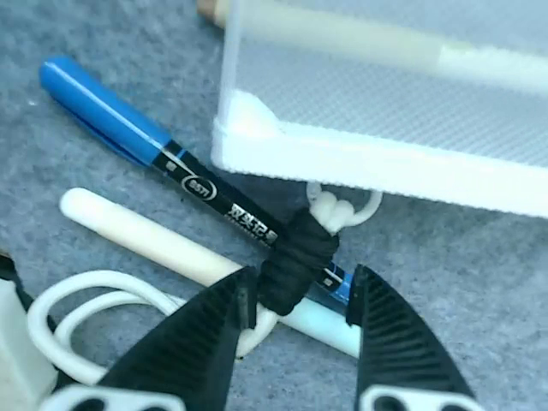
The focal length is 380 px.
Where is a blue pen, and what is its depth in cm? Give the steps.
Position in the image: (109, 117)
Edge pixels: (42, 66), (273, 242)
Size in the image = √((273 − 42)² + (242 − 66)²) = 290 px
Physical size ≈ 8.6 cm
Depth = focal length × physical size ÷ size in the image = 380 × 8.6 ÷ 290 = 11.3 cm
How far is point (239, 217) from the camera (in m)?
0.13
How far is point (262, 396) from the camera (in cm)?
17.4
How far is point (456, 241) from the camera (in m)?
0.14
